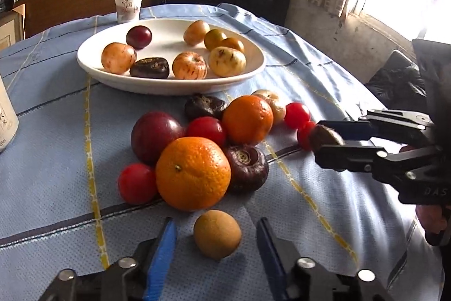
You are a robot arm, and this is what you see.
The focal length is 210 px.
The orange at column 193, row 168 — how wide is it in reality?
[A] 21.4 cm [B] 9.9 cm [C] 2.1 cm [D] 4.6 cm
D
Let me know whether the tan round fruit at column 217, row 233 exceeds 5 cm in width.
[A] No [B] Yes
A
please estimate depth for the blue cloth at column 39, row 201
[A] 34.0 cm [B] 20.1 cm [C] 11.9 cm [D] 7.1 cm
C
What is the distance between the camera and the orange at column 193, row 168?
[A] 11.7 cm [B] 6.0 cm [C] 44.5 cm [D] 22.9 cm
A
how far apart the tan round fruit at column 217, row 233 and the orange at column 193, row 168
[A] 1.0 cm [B] 1.9 cm [C] 0.5 cm [D] 3.8 cm
D
